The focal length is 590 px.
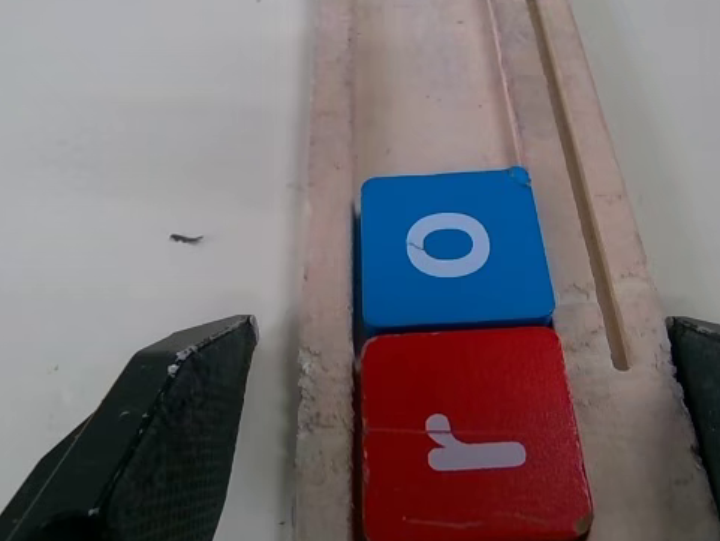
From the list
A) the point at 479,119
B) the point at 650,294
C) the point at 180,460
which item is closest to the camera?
the point at 180,460

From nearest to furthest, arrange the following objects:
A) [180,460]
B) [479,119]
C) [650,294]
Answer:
[180,460] → [650,294] → [479,119]

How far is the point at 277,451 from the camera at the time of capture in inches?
4.02

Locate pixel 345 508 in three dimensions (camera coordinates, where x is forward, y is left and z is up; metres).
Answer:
(0.085, 0.002, -0.035)

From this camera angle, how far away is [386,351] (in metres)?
0.09

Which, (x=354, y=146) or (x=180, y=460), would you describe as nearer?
(x=180, y=460)

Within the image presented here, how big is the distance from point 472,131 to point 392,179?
0.03 m

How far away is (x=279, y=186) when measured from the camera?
0.430ft

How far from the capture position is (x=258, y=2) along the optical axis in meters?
0.16

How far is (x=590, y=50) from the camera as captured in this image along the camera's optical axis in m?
0.14

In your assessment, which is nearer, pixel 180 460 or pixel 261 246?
pixel 180 460

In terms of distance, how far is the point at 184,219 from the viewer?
127 millimetres

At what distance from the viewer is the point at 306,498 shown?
0.09 meters

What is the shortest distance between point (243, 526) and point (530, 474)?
4.7 centimetres

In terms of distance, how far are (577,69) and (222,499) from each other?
110 millimetres

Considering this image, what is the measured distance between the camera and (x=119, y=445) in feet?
0.21

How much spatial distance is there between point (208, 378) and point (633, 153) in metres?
0.10

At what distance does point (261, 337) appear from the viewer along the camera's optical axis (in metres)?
0.11

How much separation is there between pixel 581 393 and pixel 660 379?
13 mm

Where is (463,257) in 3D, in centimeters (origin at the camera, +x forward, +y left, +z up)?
(10.0, -1.8, 0.2)

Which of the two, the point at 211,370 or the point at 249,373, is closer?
the point at 211,370

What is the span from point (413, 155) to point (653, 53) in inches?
2.79

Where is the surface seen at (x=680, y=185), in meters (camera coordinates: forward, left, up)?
(0.121, -0.068, 0.018)
